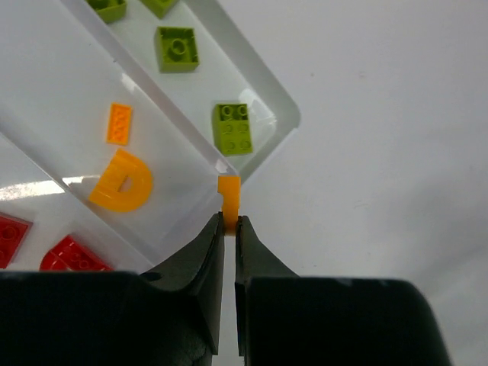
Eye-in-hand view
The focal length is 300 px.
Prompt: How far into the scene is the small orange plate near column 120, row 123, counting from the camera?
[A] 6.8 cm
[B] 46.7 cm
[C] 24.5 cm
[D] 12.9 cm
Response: C

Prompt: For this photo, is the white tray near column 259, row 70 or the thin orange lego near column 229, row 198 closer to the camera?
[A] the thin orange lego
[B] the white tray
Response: A

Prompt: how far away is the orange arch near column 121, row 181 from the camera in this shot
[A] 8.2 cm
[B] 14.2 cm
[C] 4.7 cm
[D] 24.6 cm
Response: D

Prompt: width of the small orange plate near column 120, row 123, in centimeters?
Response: 1.6 cm

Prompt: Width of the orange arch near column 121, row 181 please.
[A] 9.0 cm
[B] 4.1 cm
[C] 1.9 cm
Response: B

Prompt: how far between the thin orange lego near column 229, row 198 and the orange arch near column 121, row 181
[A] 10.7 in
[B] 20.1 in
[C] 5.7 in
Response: C

